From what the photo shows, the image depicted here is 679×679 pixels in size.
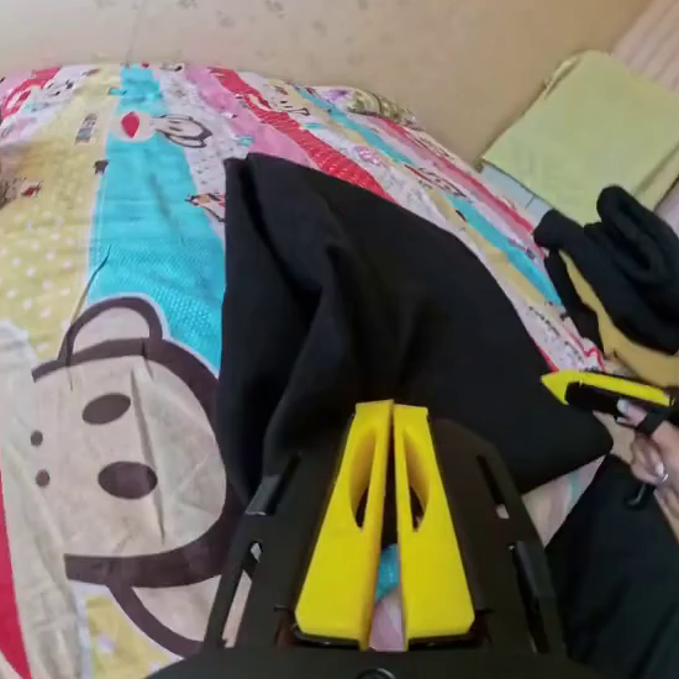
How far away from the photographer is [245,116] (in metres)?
0.732

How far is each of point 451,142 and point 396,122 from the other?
0.688 m

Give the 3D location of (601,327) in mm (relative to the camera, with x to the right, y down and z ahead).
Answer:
(466, -44, 518)

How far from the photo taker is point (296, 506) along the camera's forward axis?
0.260ft

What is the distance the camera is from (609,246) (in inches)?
21.35

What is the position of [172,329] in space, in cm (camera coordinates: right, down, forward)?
(-10.6, -1.0, 21.1)

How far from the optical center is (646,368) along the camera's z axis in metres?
0.490

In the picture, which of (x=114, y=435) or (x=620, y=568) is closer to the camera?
(x=114, y=435)

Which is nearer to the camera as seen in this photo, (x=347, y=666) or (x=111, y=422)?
(x=347, y=666)

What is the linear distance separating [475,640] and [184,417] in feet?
0.538

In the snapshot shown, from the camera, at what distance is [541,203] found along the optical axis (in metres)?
1.810

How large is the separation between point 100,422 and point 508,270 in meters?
0.630

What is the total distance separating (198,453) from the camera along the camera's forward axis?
0.158 m

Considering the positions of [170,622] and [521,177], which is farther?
[521,177]

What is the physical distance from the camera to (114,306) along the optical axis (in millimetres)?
209

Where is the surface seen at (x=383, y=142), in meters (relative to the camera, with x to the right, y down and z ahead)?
(0.115, -0.617, 1.012)

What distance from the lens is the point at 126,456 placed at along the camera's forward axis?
14.4 cm

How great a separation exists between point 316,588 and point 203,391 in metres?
0.146

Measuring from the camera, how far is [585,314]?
555mm

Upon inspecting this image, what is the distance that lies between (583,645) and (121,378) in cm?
49.2

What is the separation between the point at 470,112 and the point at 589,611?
2.284 meters

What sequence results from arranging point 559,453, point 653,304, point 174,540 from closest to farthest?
point 174,540
point 559,453
point 653,304

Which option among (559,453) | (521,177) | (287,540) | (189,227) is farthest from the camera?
(521,177)
